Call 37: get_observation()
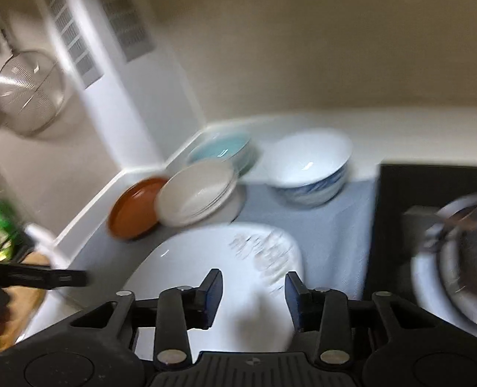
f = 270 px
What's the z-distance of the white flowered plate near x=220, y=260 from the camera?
29.4 cm

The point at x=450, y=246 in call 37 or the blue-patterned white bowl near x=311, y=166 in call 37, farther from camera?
the blue-patterned white bowl near x=311, y=166 in call 37

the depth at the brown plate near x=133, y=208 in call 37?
48.5 cm

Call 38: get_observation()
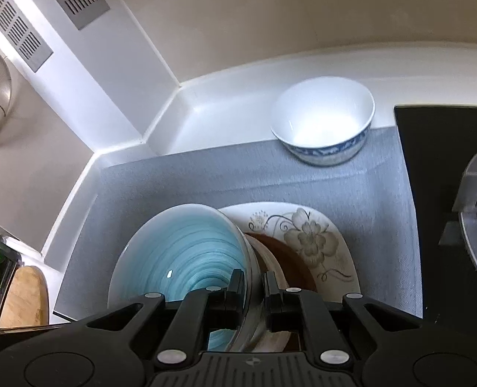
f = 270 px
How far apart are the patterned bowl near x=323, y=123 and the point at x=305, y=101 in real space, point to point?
3.8 cm

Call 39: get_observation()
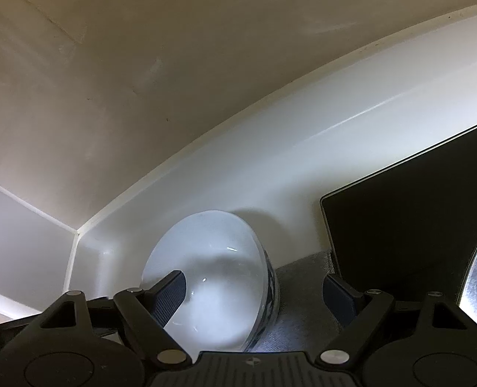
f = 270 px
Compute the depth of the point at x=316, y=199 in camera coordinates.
22.7 cm

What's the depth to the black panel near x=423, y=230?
15.7 cm

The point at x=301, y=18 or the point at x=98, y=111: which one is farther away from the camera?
the point at x=98, y=111

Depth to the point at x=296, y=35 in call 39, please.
20.8 cm

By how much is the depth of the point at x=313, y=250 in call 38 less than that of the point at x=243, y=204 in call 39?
5.3 cm

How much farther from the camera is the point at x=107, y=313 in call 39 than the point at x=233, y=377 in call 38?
3.3 cm

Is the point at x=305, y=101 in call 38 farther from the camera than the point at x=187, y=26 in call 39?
yes

